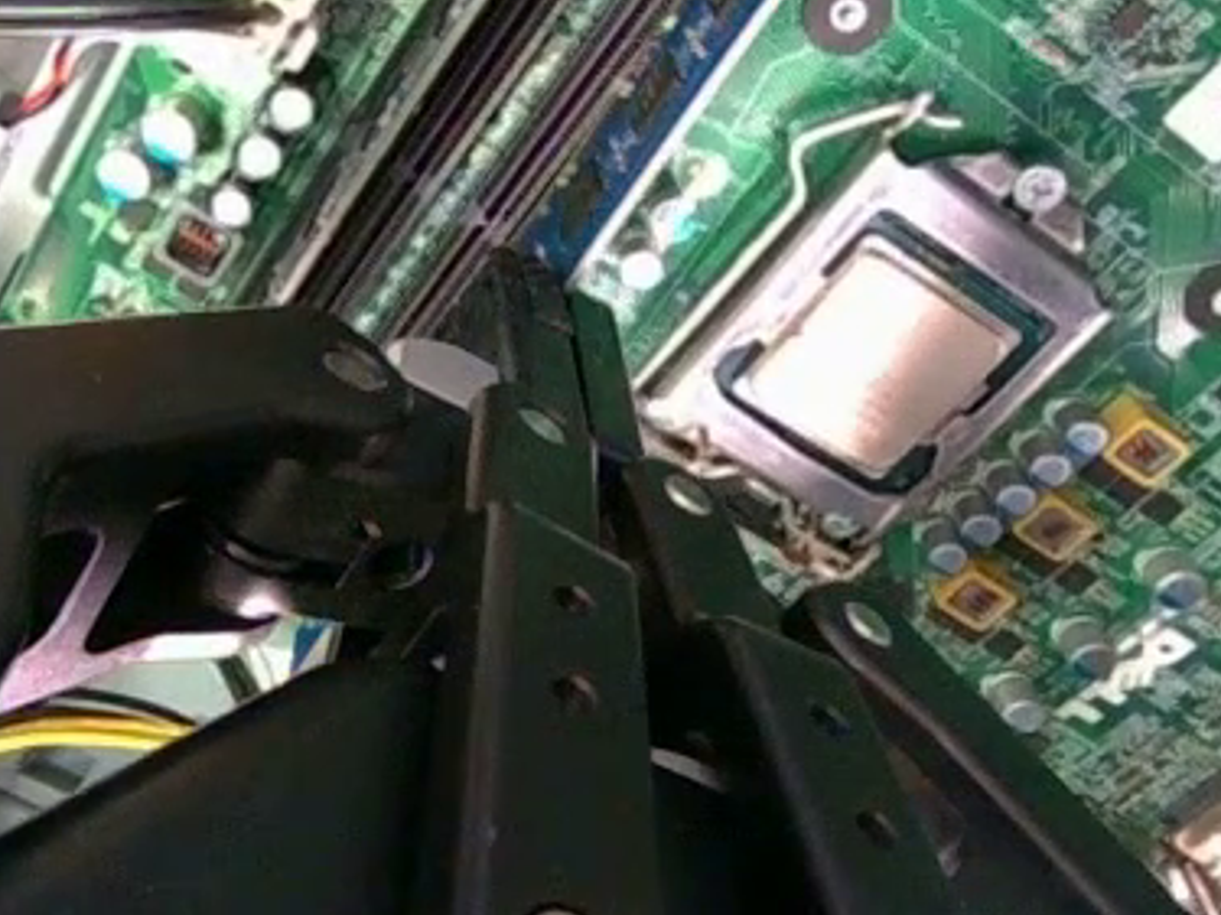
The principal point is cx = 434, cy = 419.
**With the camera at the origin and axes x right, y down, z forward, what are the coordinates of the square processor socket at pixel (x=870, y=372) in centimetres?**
(6.7, -0.7, 19.7)

